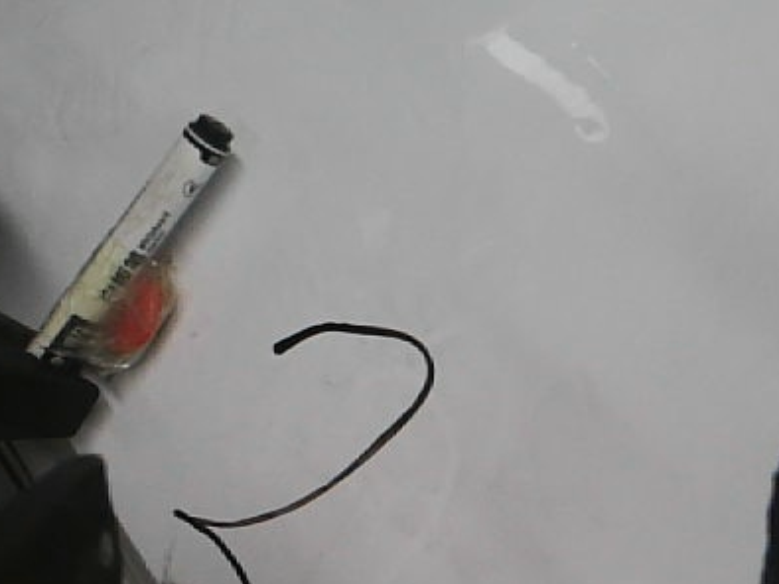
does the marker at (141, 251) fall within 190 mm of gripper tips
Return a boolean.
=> false
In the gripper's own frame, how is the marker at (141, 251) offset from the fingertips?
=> left by 104 mm; down by 42 mm; forward by 212 mm
